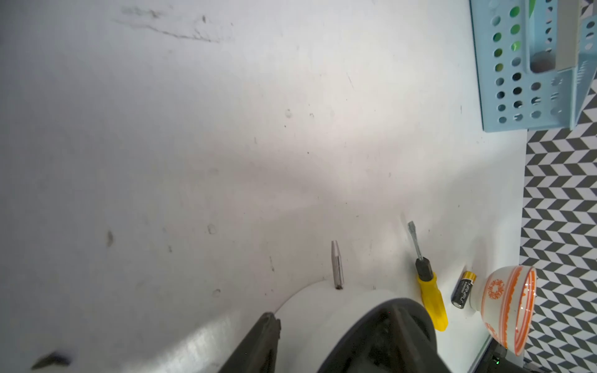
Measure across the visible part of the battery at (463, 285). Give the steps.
Physical size ≈ 5.3 cm
Endpoints: (455, 306), (470, 271)
Apparent size = √((470 − 455)² + (306 − 271)²) = 38 px
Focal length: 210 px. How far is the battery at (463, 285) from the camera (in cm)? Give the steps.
Depth = focal length × physical size ÷ apparent size = 210 × 5.3 ÷ 38 = 29.3 cm
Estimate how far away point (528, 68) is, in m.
0.235
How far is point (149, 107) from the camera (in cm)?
8.8
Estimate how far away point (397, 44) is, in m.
0.185
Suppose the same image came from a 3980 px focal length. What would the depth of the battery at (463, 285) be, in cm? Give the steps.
Depth = focal length × physical size ÷ apparent size = 3980 × 5.3 ÷ 38 = 555.1 cm
